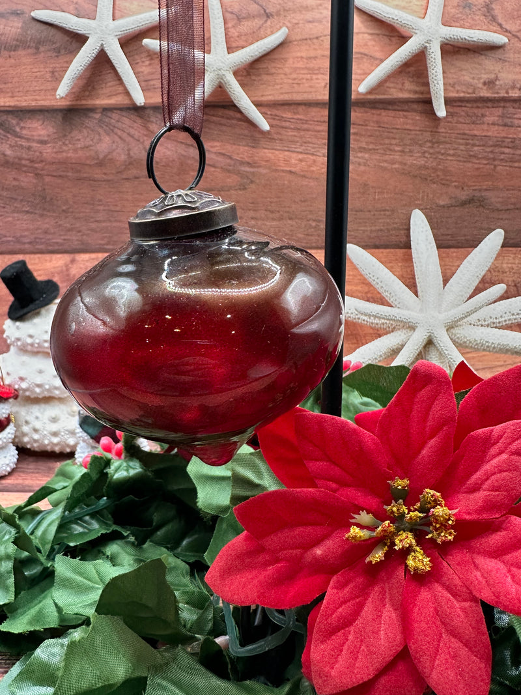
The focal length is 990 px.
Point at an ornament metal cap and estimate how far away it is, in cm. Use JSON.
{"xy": [181, 216], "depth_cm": 26.2}
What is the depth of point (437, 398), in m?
0.296
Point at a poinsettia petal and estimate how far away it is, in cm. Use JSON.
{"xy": [358, 624], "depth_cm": 28.4}
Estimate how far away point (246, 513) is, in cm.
29.1
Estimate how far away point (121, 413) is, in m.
0.258
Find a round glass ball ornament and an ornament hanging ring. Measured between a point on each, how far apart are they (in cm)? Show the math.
Round glass ball ornament: pixel (197, 328), depth ≈ 24.5 cm
Ornament hanging ring: pixel (153, 154), depth ≈ 28.0 cm
Gap across the image ≈ 5.2 cm
Depth gap = 28.0 - 24.5 = 3.5 cm
Distance = √(gap across the image² + depth gap²) = √(5.2² + 3.5²) = 6.3 cm
